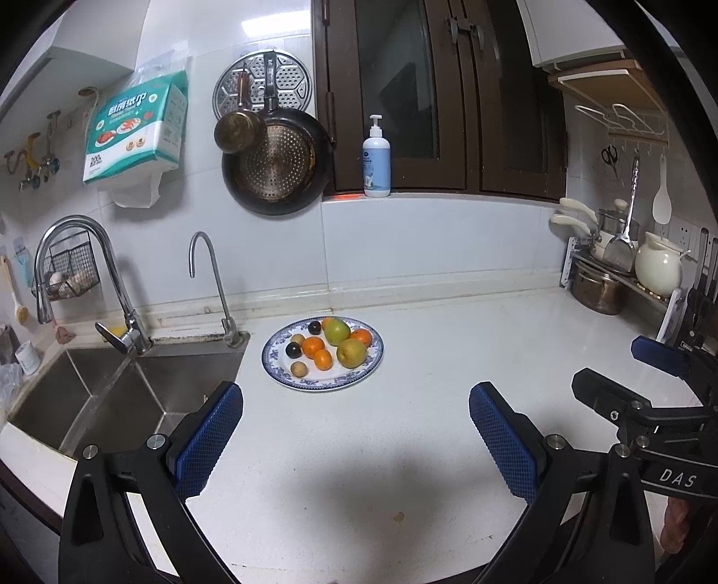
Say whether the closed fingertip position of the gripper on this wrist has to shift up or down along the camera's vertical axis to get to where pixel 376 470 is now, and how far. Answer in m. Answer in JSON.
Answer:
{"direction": "down", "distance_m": 0.163}

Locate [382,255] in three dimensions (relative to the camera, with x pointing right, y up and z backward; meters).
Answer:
(0.059, 0.113, -0.627)

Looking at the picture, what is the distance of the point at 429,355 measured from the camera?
485 millimetres

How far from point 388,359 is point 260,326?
30.5 cm

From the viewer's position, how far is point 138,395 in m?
0.508

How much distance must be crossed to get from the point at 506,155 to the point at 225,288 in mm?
825

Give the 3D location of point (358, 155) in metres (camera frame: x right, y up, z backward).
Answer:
(0.005, 0.349, -0.577)

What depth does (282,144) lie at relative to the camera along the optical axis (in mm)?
449

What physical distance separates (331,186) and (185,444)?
626 millimetres

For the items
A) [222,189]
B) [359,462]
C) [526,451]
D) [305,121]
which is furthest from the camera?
[222,189]

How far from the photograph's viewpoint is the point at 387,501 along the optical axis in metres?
0.250

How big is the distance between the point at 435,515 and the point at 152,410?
706mm

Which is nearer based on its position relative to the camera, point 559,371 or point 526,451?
point 526,451

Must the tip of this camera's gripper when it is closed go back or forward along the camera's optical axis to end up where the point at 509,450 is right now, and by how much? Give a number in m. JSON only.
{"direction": "back", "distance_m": 0.059}

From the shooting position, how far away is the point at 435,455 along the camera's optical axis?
0.300 metres

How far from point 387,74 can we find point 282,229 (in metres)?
0.468

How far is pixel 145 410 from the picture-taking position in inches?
20.46

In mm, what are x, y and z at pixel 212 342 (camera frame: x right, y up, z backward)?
(-334, -88, -575)

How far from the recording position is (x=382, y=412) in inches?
14.69

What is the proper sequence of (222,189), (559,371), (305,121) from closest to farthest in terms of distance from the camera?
(559,371) → (305,121) → (222,189)

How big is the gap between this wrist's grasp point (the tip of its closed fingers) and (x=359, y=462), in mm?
232

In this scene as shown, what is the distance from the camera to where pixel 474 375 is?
1.390 ft

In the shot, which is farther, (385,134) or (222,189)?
(385,134)

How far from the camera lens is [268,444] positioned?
0.325 meters

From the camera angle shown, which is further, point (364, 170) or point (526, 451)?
point (364, 170)

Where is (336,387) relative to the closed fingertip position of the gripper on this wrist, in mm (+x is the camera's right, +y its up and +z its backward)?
(-30, -91, -277)

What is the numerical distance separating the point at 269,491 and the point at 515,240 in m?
0.768
